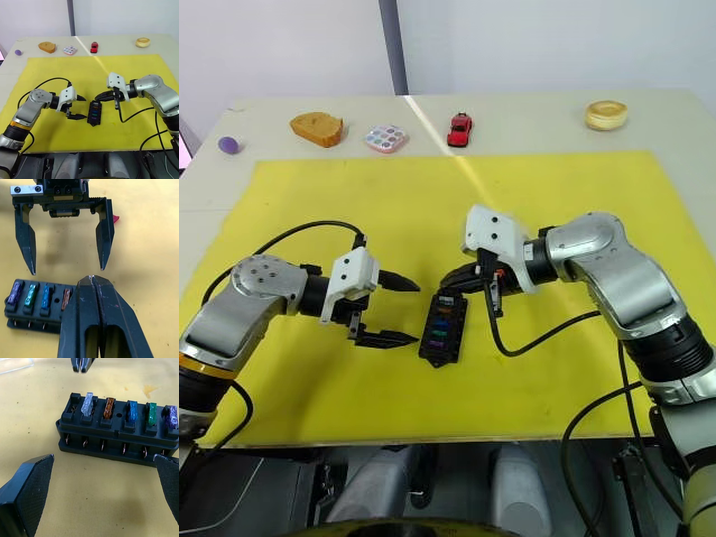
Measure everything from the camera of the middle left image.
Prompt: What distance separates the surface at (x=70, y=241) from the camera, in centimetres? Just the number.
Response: 20.3

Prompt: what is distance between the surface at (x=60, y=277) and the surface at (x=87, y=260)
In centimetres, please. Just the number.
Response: 4.2

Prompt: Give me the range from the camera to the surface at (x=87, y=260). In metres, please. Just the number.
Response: 0.191

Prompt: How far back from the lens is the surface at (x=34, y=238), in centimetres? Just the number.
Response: 16.2

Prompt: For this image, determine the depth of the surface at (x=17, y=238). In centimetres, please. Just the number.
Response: 14.4

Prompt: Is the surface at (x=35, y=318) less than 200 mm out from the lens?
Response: yep

